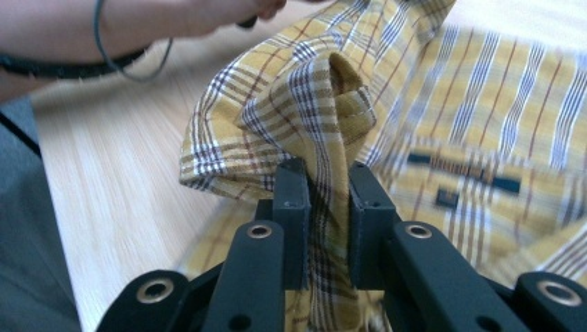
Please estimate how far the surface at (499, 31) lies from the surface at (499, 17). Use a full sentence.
The surface at (499, 31) and the surface at (499, 17) sit about 3.6 centimeters from each other.
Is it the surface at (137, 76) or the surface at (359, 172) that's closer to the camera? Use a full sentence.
When the surface at (137, 76) and the surface at (359, 172) are compared by distance to the camera, the closer is the surface at (359, 172).
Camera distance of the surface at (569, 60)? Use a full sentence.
The surface at (569, 60) is at a depth of 25.0 centimeters.
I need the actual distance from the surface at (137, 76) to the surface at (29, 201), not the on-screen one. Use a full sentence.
The estimated distance from the surface at (29, 201) to the surface at (137, 76) is 15.6 centimeters.
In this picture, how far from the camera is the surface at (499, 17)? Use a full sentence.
The photo places the surface at (499, 17) at a depth of 31.2 centimeters.
